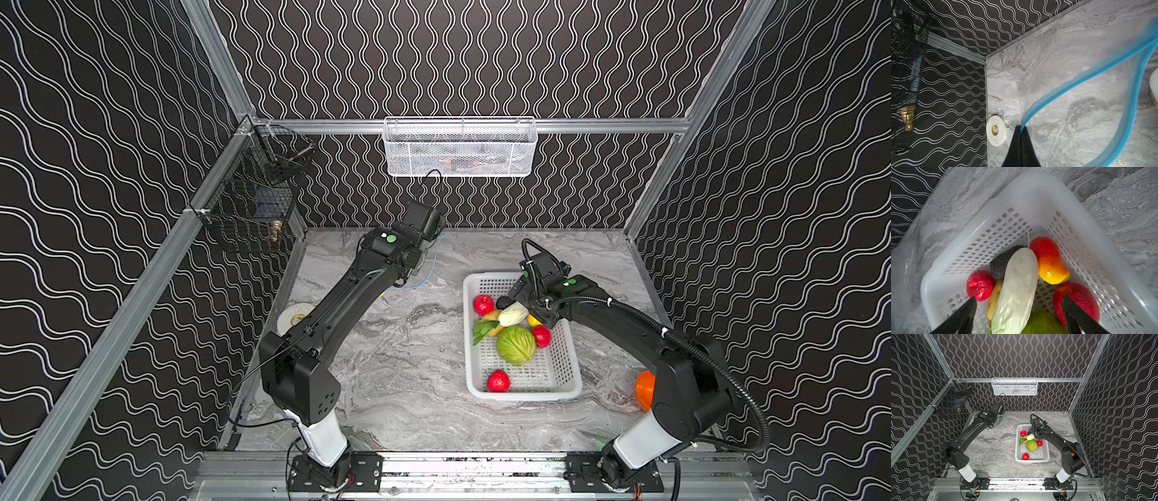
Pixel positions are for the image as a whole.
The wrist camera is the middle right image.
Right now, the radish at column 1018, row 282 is 1 inch from the gripper tips.
